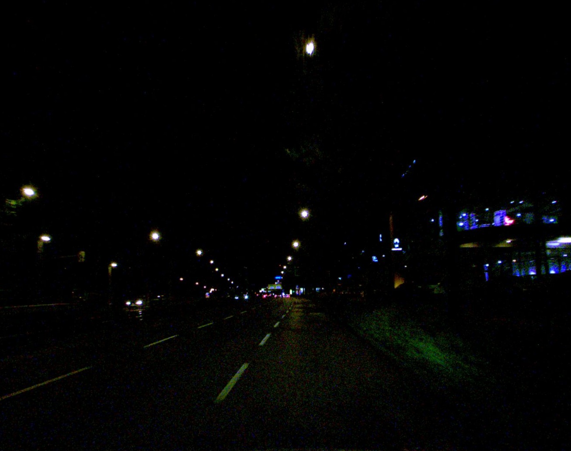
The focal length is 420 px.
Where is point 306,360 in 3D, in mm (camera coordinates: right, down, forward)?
(438, 2800, 8634)

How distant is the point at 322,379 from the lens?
22.3 feet

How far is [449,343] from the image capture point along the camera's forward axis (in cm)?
748

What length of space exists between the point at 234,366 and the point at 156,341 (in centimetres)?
506

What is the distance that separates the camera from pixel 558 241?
143ft

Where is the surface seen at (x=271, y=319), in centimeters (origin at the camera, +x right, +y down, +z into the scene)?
(-72, 475, 2138)

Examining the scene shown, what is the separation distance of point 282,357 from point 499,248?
46.2 metres

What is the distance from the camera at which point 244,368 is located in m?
8.07

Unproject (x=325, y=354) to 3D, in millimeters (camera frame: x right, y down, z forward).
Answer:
(930, 2932, 9490)

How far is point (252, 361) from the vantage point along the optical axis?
876 cm

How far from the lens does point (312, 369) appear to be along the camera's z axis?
777 cm

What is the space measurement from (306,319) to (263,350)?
1115 centimetres

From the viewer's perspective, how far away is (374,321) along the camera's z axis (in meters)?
12.9

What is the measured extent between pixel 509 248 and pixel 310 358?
44.2 metres

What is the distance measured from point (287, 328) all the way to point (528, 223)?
96.6 ft

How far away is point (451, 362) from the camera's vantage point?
20.1 feet

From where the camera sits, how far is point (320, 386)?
20.6ft
